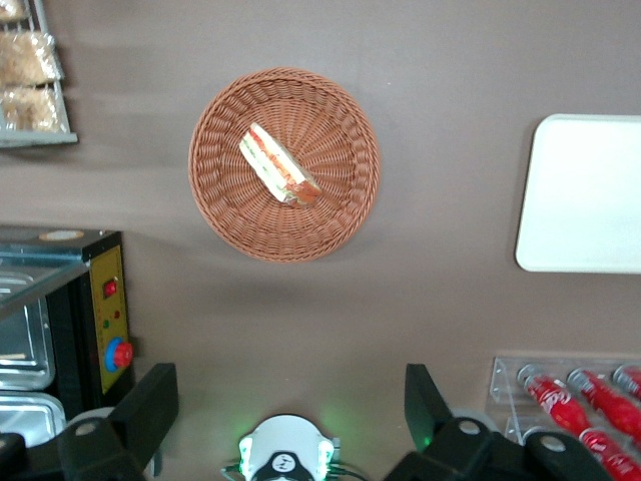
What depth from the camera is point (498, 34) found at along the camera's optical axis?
59.7 centimetres

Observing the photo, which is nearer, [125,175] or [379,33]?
[379,33]

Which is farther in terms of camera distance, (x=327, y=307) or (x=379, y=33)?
(x=327, y=307)

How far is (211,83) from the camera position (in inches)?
24.08

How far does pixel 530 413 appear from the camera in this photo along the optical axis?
77.5 centimetres

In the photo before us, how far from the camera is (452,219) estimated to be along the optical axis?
67.3 cm

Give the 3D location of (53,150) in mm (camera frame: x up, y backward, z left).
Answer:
(156, -636, 444)

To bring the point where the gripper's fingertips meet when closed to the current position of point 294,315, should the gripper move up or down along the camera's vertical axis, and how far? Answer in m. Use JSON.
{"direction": "down", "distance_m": 0.076}

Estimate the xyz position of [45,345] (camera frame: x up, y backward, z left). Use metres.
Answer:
(-0.154, -0.599, 0.431)

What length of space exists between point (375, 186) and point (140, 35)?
16.87 inches

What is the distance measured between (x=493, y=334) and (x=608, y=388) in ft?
0.708

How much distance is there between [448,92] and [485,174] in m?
0.149

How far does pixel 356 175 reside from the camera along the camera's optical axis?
62.9 cm

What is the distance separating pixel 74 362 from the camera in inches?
23.23

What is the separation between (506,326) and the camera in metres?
0.727

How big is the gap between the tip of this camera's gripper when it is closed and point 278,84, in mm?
506

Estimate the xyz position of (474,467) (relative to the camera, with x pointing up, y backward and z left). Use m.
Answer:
(-0.051, -0.089, -0.035)

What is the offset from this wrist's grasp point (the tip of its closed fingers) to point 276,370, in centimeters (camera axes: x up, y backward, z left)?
(-18.8, -58.4, 7.7)

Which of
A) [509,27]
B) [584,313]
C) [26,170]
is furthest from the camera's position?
[584,313]

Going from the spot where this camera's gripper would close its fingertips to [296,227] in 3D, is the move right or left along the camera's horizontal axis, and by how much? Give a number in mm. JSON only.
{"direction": "left", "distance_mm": 32}

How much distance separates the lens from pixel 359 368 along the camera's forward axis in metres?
0.748

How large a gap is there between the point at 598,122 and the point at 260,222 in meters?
0.578

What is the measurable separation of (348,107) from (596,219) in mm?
478

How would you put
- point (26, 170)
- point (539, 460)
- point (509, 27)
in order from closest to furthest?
point (539, 460)
point (509, 27)
point (26, 170)

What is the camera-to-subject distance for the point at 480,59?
0.606m

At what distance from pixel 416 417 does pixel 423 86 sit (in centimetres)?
59.1
